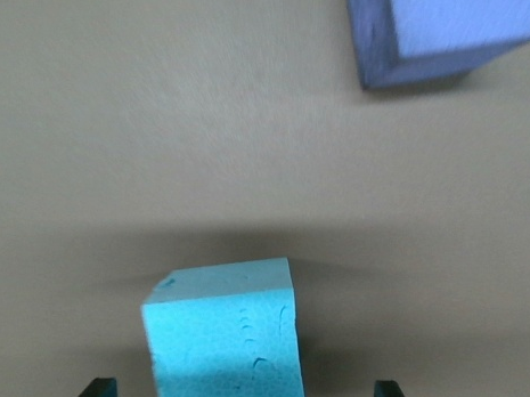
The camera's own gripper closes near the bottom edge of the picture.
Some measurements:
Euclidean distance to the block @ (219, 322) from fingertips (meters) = 0.03
